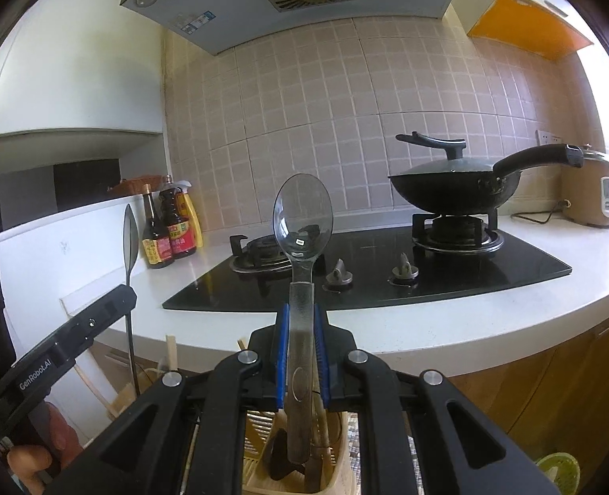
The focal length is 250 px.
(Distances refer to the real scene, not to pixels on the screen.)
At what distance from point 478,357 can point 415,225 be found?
34.4 cm

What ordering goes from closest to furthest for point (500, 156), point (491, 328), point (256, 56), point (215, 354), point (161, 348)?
1. point (491, 328)
2. point (215, 354)
3. point (161, 348)
4. point (500, 156)
5. point (256, 56)

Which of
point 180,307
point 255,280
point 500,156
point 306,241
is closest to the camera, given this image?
point 306,241

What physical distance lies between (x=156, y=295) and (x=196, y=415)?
0.494 meters

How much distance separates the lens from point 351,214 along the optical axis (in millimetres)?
773

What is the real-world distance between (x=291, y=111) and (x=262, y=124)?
11.3cm

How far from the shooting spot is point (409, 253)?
0.450 metres

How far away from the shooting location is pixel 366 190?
2.471 ft

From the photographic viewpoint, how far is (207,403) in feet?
0.178

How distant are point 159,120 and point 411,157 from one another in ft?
3.180

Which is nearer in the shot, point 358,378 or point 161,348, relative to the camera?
point 358,378

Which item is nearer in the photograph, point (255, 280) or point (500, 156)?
point (255, 280)

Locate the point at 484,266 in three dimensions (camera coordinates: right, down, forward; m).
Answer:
(0.297, 0.030, 0.324)

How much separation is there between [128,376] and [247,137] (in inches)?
31.64

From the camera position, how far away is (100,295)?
0.506 metres

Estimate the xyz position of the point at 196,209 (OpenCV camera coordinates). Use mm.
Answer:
(-430, -151, 897)

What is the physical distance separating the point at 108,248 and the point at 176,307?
426mm

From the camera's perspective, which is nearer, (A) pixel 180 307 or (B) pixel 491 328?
(B) pixel 491 328

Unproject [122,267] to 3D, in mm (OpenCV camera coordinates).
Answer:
(-573, 61, 610)

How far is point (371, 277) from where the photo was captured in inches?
14.93

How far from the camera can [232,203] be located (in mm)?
860

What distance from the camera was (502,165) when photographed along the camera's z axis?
25.6cm

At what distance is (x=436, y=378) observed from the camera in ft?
0.204
